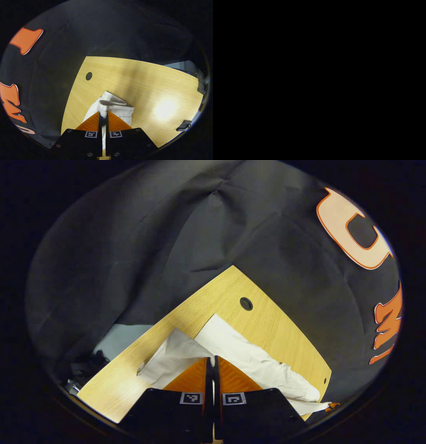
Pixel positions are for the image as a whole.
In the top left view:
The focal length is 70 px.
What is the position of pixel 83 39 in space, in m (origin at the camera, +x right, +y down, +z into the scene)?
(-0.139, -0.297, 0.364)

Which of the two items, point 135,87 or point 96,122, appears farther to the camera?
point 135,87

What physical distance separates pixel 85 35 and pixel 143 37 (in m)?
0.471

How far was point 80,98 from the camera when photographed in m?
0.384

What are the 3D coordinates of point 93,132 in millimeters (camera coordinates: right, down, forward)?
(-14, 68, 59)

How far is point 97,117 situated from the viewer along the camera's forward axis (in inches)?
4.30

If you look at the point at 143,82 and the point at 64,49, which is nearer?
the point at 143,82

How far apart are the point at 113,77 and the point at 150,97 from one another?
0.609ft

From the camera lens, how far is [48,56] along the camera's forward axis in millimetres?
238

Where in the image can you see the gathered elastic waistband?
[114, 105]

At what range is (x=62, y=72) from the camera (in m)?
0.353

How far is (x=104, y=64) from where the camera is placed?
376 mm

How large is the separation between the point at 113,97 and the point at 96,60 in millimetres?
273

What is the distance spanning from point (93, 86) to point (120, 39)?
0.471 metres

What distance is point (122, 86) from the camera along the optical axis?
28.0 centimetres

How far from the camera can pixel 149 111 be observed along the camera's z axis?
0.190m

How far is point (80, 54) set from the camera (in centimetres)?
43.5

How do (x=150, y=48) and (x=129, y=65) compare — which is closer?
(x=129, y=65)
